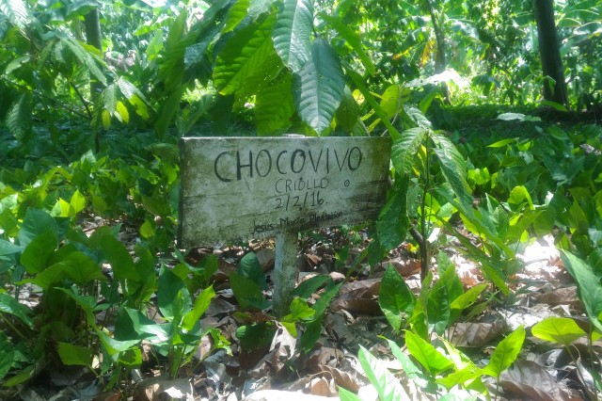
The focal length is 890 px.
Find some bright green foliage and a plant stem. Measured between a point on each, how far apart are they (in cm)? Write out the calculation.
Bright green foliage: at (395, 297), depth ≈ 190.4 cm
Plant stem: at (422, 214), depth ≈ 204.6 cm
Difference in the image plane ≈ 19.4 cm
Depth difference = 204.6 − 190.4 = 14.2 cm
Total distance = √(difference in the image plane² + depth difference²) = √(19.4² + 14.2²) = 24.0 cm
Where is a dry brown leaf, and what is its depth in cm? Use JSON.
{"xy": [475, 333], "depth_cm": 194.7}
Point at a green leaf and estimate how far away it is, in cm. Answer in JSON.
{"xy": [319, 87], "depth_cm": 178.0}
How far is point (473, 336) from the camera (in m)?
1.94
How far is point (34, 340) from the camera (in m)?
1.87
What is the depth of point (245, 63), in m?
1.83
